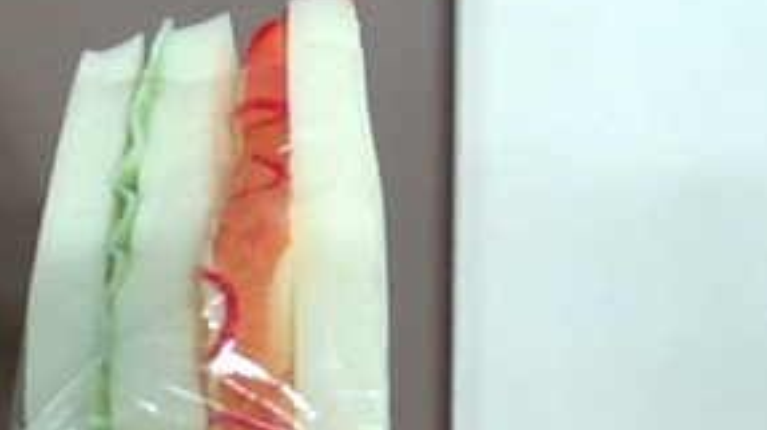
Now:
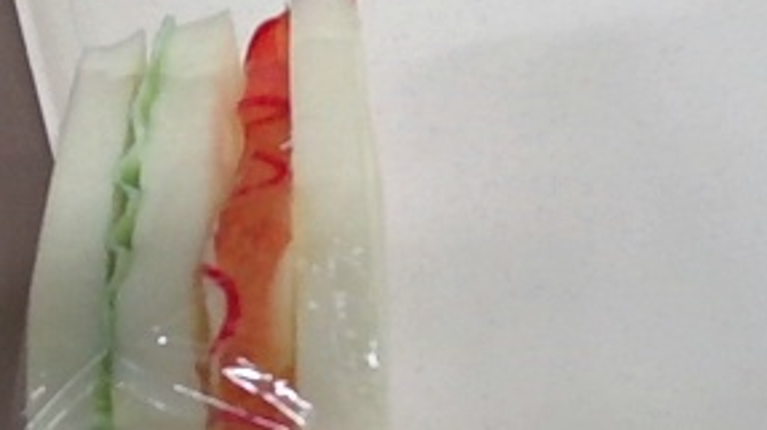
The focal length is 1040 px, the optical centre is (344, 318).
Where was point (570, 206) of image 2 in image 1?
[761, 207]
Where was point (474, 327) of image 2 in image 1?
[685, 275]
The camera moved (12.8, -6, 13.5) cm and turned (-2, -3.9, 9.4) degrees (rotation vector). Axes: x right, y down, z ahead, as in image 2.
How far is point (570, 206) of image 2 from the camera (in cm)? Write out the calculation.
In image 1: (761, 207)
Lens distortion: small
Corrected for the turn = (761, 207) rotated by (2, 3.9, -9.4) degrees = (820, 91)
Parallax in x = 820 - 570 = 250 px
Pixels from centre = 820 - 344 = 476 px
Depth = (focal length * move right - pixels from centre * move ahead) / parallax = (1040 * 12.8 - 476 * 13.5) / 250 = (13312 - 6426) / 250 = 6886 / 250 = 27.5 cm
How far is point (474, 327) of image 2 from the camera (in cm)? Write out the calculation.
In image 1: (685, 275)
Lens distortion: small
Corrected for the turn = (685, 275) rotated by (2, 3.9, -9.4) degrees = (751, 175)
Parallax in x = 751 - 474 = 277 px
Pixels from centre = 751 - 344 = 407 px
Depth = (focal length * move right - pixels from centre * move ahead) / parallax = (1040 * 12.8 - 407 * 13.5) / 277 = (13312 - 5494.5) / 277 = 7817.5 / 277 = 28.2 cm
